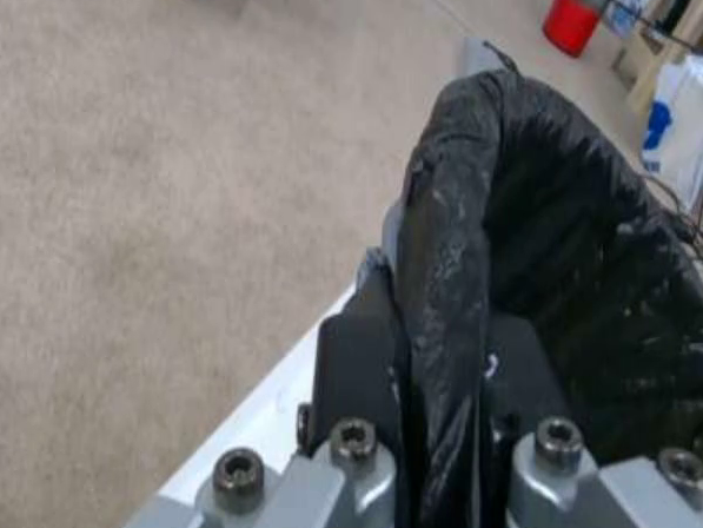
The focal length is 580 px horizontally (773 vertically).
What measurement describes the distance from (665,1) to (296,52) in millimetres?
1732

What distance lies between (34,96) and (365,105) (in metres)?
0.671

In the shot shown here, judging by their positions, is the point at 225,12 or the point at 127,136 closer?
the point at 127,136

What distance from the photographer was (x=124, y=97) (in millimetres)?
968

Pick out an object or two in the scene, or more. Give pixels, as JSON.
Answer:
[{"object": "clamped black bag", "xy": [443, 406]}]

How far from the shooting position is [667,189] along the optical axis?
180.5cm

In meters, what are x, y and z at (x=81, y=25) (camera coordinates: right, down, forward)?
(-0.476, -0.316, 1.041)

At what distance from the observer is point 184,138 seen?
0.970 metres

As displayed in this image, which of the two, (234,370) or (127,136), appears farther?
(127,136)

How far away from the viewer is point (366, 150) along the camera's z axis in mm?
1192

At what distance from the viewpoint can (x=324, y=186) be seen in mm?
1049

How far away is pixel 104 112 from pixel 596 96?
176.5 cm

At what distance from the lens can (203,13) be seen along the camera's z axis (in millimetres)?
1246

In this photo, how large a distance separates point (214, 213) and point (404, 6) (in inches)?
44.07

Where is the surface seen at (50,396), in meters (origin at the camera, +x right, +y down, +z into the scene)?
(-0.321, 0.106, 0.611)

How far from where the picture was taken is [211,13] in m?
1.265

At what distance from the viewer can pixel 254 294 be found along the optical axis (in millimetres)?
823

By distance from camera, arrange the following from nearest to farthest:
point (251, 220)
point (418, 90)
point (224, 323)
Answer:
1. point (224, 323)
2. point (251, 220)
3. point (418, 90)
